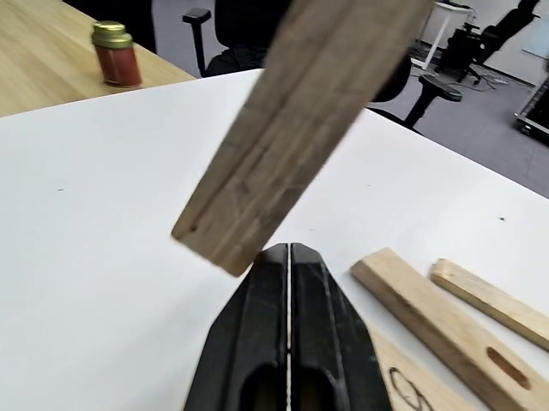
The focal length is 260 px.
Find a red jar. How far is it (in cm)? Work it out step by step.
Pixel: (117, 54)
Edges: (97, 59), (133, 50)
Span in the image = √((133 - 97)² + (59 - 50)²) = 37 px
True span ≈ 5.3 cm
Distance = focal length × true span / span in the image = 260 × 5.3 / 37 = 37.2 cm
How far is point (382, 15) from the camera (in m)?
0.07
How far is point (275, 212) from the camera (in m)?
0.09
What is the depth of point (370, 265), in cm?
20.5
